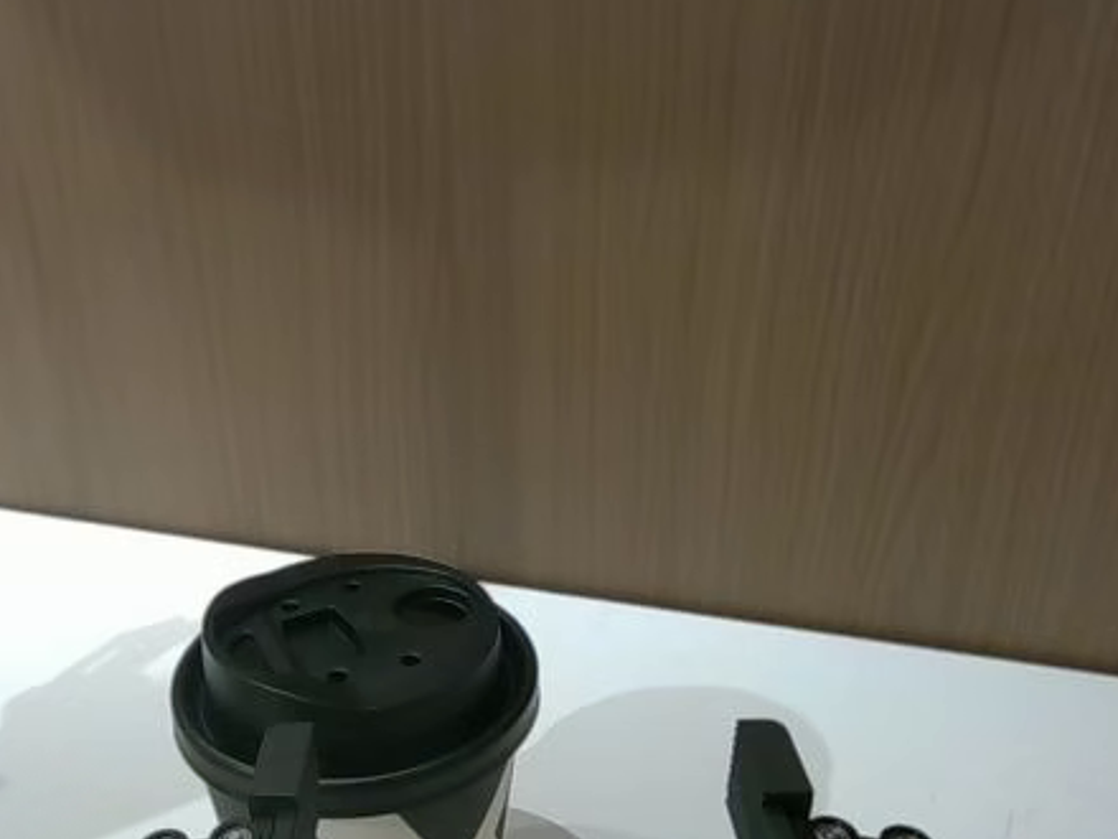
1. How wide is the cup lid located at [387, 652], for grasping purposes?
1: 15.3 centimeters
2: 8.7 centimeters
2
